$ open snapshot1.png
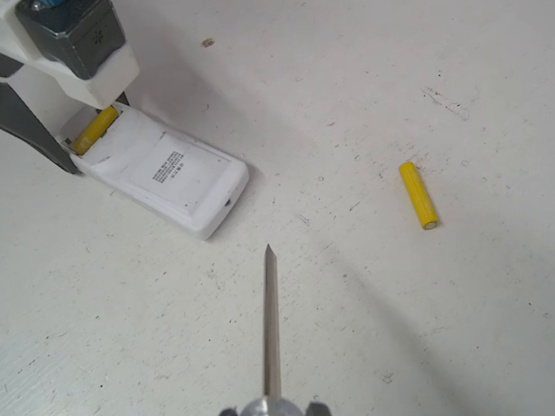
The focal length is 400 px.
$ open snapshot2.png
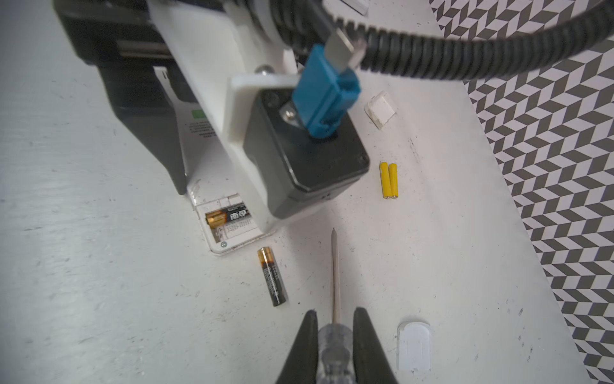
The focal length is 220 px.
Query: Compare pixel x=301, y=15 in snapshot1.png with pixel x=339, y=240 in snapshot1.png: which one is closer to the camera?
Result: pixel x=339, y=240 in snapshot1.png
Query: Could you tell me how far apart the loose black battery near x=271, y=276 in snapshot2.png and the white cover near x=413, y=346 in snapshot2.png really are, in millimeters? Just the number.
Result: 166
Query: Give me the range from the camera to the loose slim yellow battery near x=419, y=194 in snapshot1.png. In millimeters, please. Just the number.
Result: 251
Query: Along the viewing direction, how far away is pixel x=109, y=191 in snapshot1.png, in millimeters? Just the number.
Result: 279
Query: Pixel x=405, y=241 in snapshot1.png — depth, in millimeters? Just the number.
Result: 244
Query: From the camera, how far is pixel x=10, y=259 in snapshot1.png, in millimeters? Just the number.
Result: 257
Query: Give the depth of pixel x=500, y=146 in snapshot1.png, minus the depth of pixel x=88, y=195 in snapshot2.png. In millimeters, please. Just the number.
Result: 123
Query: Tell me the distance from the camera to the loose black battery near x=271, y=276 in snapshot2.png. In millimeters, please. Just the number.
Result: 178
